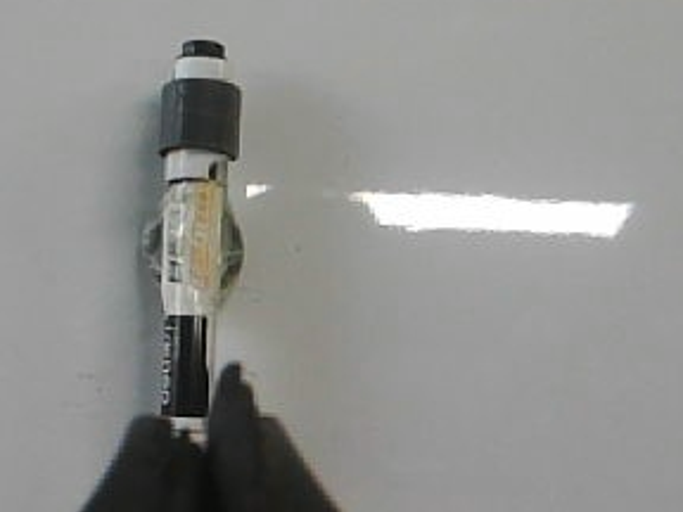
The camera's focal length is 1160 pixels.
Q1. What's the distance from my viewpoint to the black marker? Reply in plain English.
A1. The black marker sits about 32.4 centimeters away.

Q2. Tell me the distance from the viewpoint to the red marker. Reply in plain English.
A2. I can't spot any red marker.

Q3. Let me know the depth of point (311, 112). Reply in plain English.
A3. The depth is 36.1 centimeters.

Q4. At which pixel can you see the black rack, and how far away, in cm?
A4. I can't spot any black rack.

